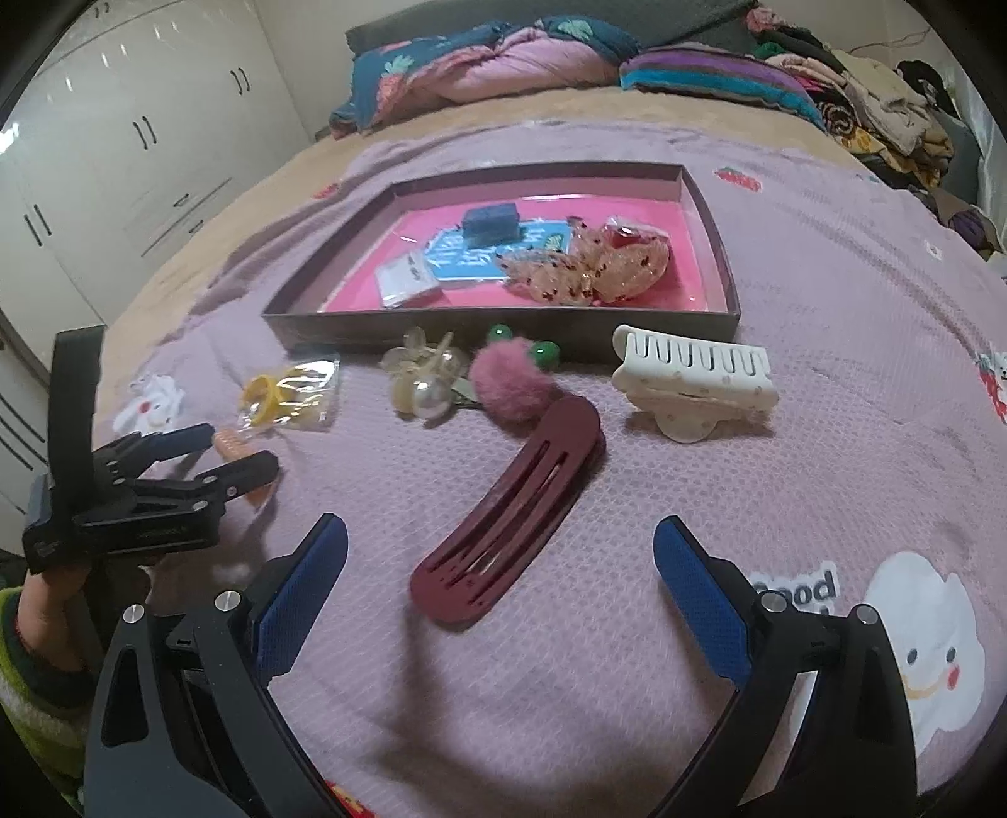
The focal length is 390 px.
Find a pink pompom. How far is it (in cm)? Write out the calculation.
Position in the image: (515, 390)
Edge pixels: (488, 344), (534, 419)
Apparent size = sqrt((534 - 488)**2 + (419 - 344)**2) = 88 px
Physical size ~ 4.0 cm
Depth = focal length * physical size / apparent size = 390 * 4.0 / 88 = 17.7 cm
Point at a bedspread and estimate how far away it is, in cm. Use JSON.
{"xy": [578, 700], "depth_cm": 10.6}
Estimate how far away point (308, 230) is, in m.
0.40
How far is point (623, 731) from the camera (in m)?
0.10
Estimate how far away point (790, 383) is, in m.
0.16
